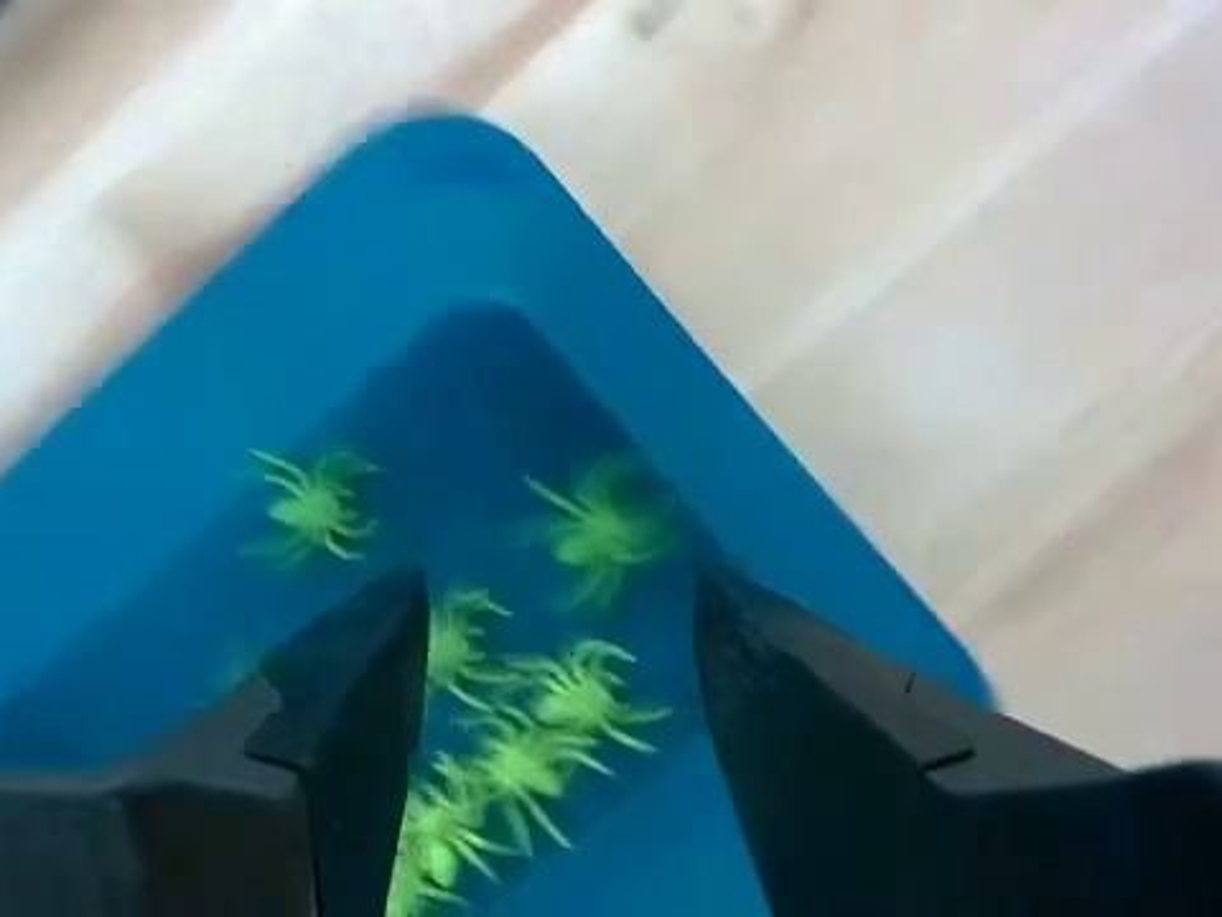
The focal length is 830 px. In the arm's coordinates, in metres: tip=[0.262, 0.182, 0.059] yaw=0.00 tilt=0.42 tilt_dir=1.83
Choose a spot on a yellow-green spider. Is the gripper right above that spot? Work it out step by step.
Yellow-green spider: at (576, 683)
Spot straight below the gripper: (579, 573)
Gap right in the image: about -0.001 m
Gap up in the image: about -0.024 m
Image right, in the arm's axes = (cos(yaw), sin(yaw)) = (cos(0.00), sin(0.00)) = (1.000, 0.000)
Image up, in the arm's axes = (-sin(yaw), cos(yaw)) = (0.000, 1.000)
Move = gap right * image right + gap up * image up = -0.001 * (1.000, 0.000) + (-0.024) * (0.000, 1.000) = (-0.001, -0.024) m
Goal = tip + move = (0.262, 0.182) + (-0.001, -0.024) = (0.261, 0.158) m
Distance to move = sqrt((-0.001)^2 + (-0.024)^2) = 0.024 m
Lined up (within 0.02 m)? 0.024 >= 0.02, so no
